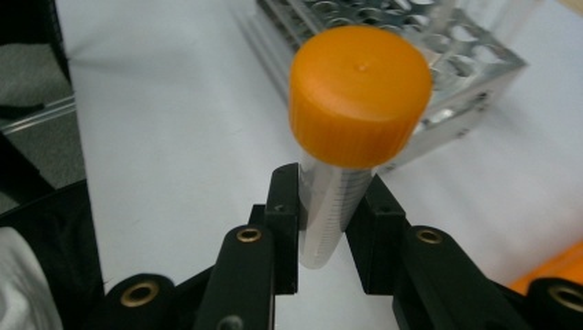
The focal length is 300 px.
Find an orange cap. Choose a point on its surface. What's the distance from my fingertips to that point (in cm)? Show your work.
Where the fingertips would meet: pixel (315, 182), depth ≈ 11.2 cm
Orange cap: pixel (360, 77), depth ≈ 3.9 cm
Ahead = object depth − fingertip depth = 3.9 − 11.2 = -7.3 cm
Right of the fingertips ≈ 0.0 cm
Down from the fingertips ≈ -1.8 cm
Straight-line distance = √(ahead² + right² + down²) = √((-7.3)² + 0.0² + (-1.8)²) = 7.5 cm
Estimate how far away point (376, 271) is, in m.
0.075
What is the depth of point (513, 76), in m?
0.195
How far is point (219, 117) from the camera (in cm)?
27.4
